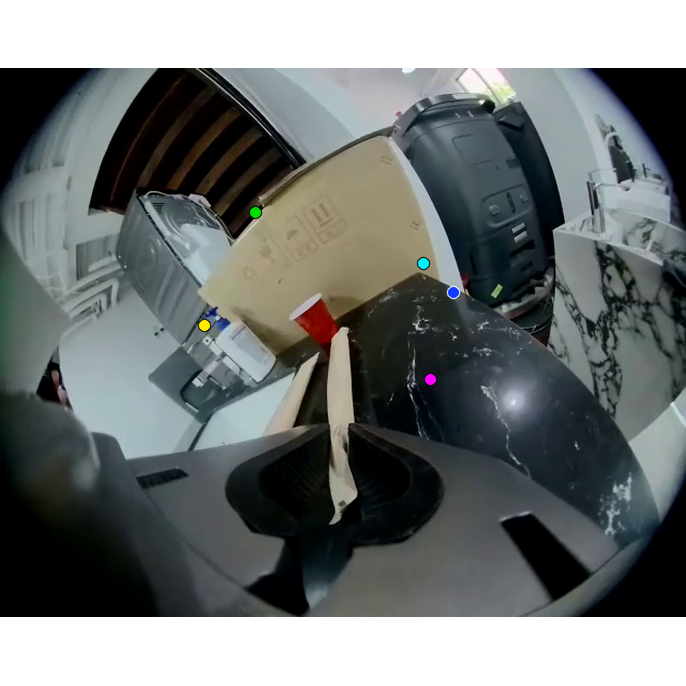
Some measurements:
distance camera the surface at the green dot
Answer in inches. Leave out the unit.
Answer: 56
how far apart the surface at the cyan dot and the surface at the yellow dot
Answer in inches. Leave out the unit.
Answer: 38
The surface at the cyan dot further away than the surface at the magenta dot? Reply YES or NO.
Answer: YES
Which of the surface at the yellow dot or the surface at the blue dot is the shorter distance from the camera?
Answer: surface at the blue dot
